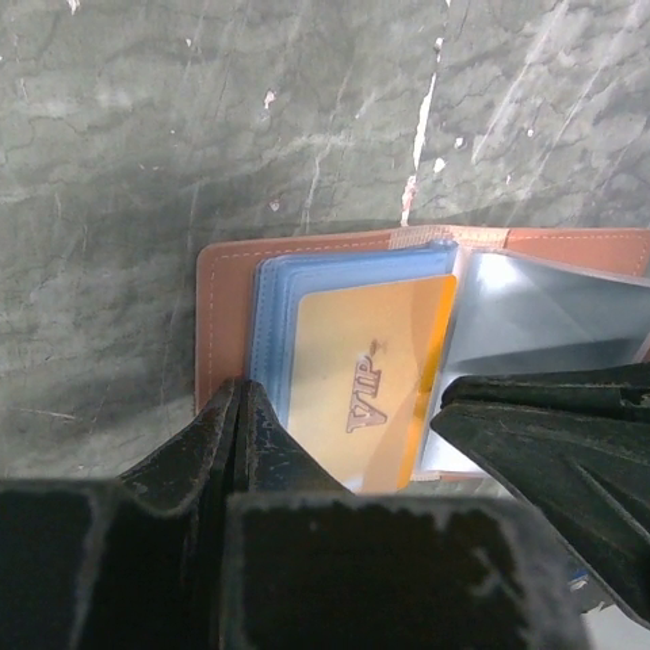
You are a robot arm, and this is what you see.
Give the lateral move that would center the gripper on the gold card. Use a full sentence.
The left/right gap between the gripper fingers and the gold card measures 2.9 cm to the right.
How far ahead, along the approach direction, is the gold card from the gripper fingers? Use a full sentence.
Only counting the approach direction, the gold card is forward of the fingertip plane by 1.5 cm.
